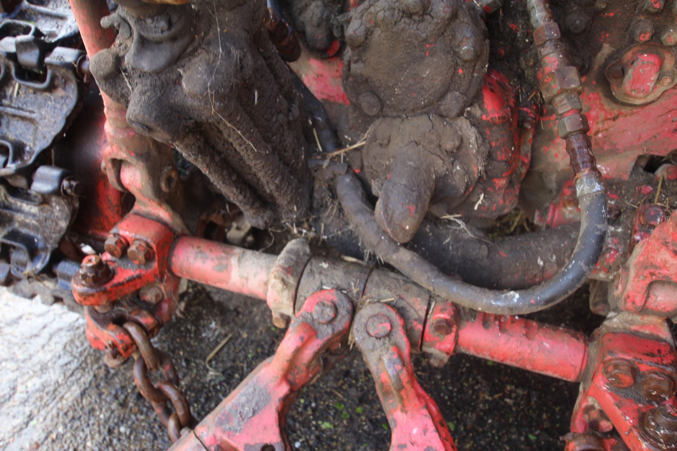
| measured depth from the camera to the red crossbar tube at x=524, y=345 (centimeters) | 69 |
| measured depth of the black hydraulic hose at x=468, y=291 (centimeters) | 64 |
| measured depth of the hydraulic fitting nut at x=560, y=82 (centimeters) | 61 |
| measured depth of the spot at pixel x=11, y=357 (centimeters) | 98 |
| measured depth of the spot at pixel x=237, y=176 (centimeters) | 70 |
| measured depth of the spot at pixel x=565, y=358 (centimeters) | 68 |
